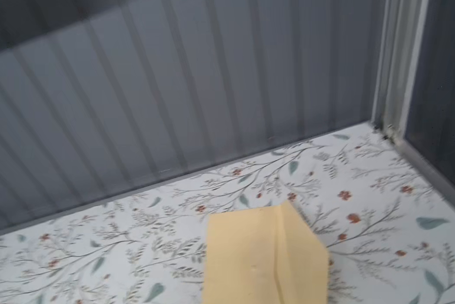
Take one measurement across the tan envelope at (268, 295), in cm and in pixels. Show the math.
True size ≈ 14.5 cm
Opposite edges: (202, 291), (328, 299)
Size in the image = sqrt((328 - 202)^2 + (299 - 291)^2) = 126 px
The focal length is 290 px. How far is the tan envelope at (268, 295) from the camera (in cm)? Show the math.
Distance = focal length * true size / size in the image = 290 * 14.5 / 126 = 33.4 cm
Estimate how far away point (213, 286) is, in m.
0.366
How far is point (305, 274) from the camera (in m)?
0.334
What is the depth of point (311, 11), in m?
0.413
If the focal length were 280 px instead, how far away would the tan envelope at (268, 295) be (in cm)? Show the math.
Distance = focal length * true size / size in the image = 280 * 14.5 / 126 = 32.2 cm
